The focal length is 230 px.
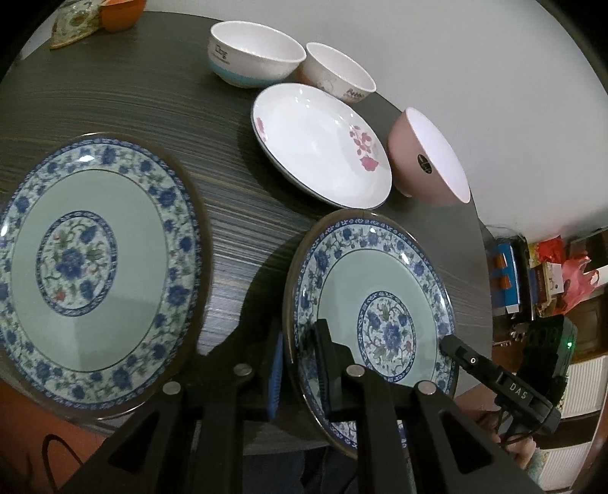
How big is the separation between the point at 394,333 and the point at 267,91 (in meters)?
0.258

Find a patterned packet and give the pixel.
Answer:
[76,22]

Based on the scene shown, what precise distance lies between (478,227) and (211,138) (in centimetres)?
62.8

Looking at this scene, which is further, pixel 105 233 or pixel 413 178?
pixel 413 178

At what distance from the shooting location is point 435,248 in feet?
1.040

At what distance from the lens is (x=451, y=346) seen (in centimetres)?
18.4

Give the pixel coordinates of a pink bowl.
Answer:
[425, 163]

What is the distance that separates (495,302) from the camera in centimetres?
72.3

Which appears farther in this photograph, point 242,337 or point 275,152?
point 275,152

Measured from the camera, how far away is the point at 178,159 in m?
0.162

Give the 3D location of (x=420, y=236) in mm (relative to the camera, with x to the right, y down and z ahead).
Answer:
(168, -35, 301)

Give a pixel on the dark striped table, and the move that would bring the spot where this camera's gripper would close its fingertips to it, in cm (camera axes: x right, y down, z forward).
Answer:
(236,227), offset (-4.9, -6.0, 4.4)

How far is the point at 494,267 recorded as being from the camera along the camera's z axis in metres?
0.771

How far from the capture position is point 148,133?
0.497 feet

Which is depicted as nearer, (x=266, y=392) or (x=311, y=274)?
(x=266, y=392)

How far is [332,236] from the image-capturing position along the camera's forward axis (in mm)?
161

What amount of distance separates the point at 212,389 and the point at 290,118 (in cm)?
24.7

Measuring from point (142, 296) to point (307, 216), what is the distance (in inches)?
5.92

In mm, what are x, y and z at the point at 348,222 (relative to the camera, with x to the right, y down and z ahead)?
(35, -28, 169)

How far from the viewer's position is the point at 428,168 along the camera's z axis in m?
0.213
